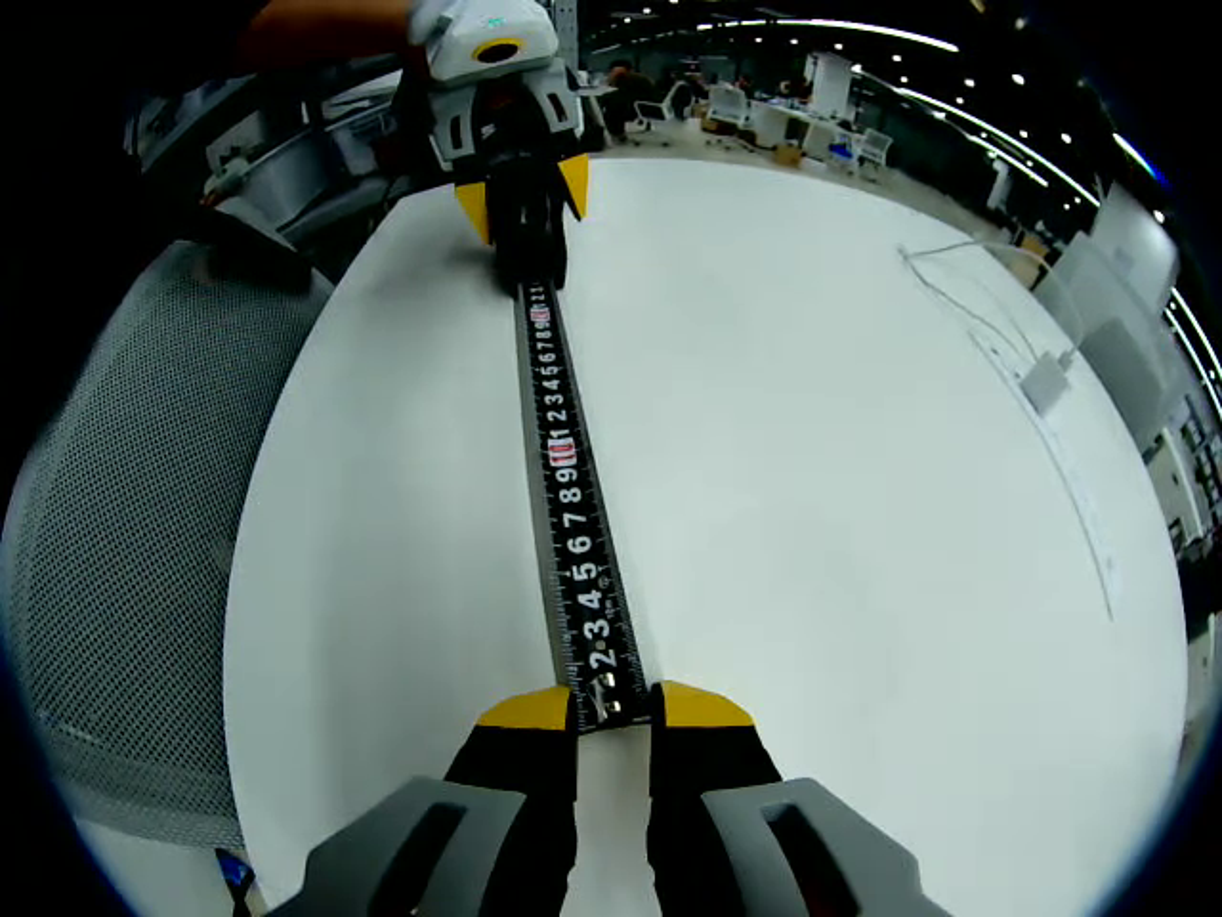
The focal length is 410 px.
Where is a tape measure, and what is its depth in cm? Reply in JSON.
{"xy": [596, 654], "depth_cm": 11.5}
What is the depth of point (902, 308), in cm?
23.2
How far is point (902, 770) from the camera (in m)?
0.097
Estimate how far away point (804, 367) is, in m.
0.193
